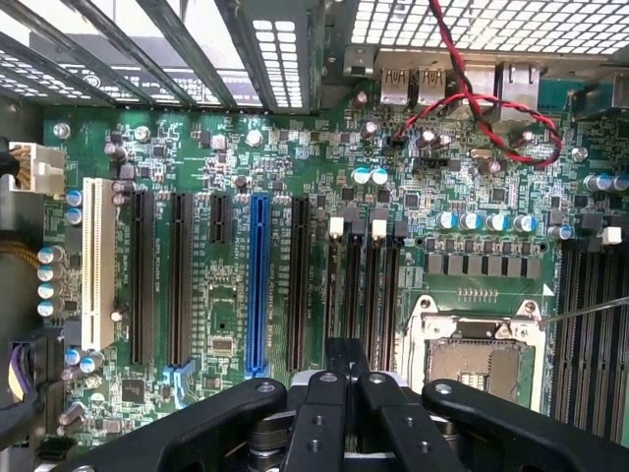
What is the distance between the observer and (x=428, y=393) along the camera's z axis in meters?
0.10

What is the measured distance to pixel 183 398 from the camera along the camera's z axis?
199 millimetres

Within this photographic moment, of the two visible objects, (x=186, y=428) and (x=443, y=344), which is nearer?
(x=186, y=428)

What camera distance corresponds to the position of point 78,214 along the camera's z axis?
0.19 m

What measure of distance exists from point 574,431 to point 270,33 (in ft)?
0.42

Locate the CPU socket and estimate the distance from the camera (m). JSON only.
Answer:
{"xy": [482, 365], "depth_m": 0.206}

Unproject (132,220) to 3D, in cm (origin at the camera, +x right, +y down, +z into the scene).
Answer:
(-9.1, -1.0, 19.3)

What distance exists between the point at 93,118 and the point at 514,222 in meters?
0.23

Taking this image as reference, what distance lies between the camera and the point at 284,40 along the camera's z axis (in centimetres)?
11.7

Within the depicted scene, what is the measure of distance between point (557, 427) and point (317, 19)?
0.385 feet

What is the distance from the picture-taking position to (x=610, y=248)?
0.19m

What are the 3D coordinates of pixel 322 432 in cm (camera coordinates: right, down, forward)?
(0.2, 4.1, 8.1)

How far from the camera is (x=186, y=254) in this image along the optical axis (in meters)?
0.20

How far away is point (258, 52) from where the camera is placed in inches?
4.93

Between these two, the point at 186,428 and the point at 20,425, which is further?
the point at 20,425

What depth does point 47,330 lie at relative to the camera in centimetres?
19.8

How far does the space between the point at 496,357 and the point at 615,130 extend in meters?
0.14

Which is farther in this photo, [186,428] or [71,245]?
[71,245]
